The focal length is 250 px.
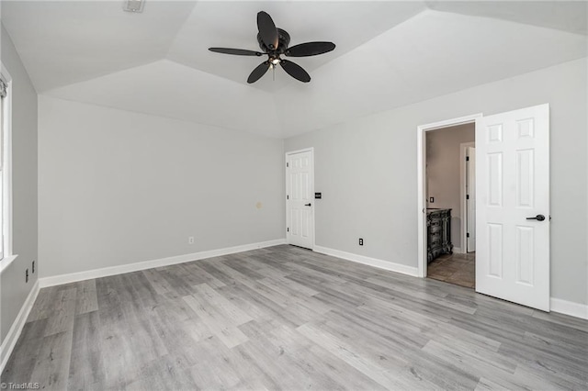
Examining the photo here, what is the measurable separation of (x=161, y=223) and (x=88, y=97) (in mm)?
2069

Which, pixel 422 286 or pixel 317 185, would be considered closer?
pixel 422 286

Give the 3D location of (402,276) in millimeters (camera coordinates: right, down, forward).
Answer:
(1554, 1161, 3506)

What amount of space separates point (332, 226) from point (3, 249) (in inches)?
163

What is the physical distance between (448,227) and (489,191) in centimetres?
217

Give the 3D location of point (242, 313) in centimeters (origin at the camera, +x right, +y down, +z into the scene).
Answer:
(-53, 120, 249)

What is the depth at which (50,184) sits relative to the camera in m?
3.27

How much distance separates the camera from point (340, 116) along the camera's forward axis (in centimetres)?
429

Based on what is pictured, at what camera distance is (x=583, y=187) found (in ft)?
7.72

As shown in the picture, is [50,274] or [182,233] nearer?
[50,274]

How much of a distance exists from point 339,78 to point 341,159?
1.43m

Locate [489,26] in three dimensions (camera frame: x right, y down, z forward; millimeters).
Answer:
(1840, -1597, 2314)

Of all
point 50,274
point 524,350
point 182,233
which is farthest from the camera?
point 182,233

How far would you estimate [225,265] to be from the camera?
13.5 ft

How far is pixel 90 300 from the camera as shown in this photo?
110 inches

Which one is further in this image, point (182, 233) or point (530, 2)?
point (182, 233)

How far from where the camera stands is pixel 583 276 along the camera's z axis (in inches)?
92.7

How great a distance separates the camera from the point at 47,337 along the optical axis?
2090mm

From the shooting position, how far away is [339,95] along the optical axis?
3.83 metres

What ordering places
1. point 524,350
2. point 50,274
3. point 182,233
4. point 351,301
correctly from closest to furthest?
point 524,350, point 351,301, point 50,274, point 182,233

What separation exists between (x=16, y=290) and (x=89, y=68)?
246 centimetres

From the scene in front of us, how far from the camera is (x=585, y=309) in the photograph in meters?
2.33

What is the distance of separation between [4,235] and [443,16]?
4399 mm
